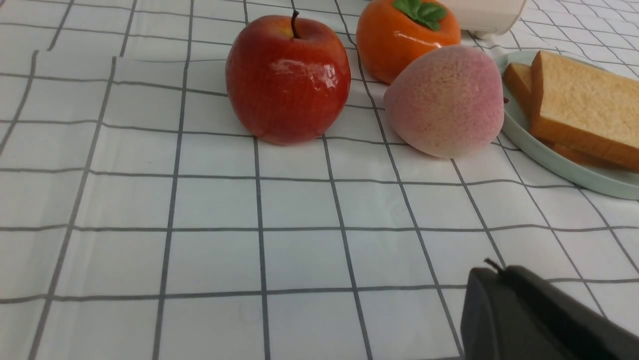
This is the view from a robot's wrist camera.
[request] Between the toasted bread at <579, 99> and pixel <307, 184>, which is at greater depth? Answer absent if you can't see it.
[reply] toasted bread at <579, 99>
